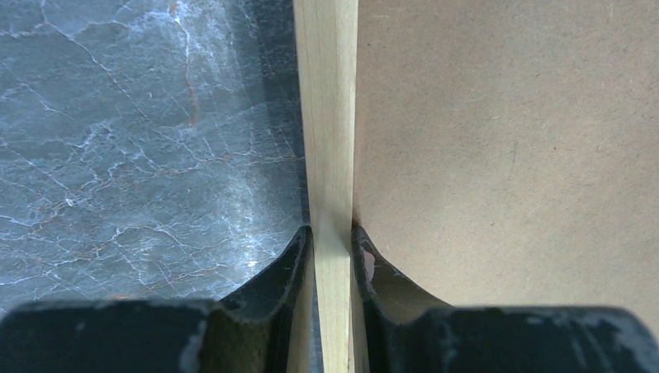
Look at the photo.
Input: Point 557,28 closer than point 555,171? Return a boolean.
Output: True
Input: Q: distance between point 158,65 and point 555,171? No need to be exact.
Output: 15 cm
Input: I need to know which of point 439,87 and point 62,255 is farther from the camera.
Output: Point 62,255
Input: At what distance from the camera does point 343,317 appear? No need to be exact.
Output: 19 cm
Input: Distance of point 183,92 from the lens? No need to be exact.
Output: 11 cm
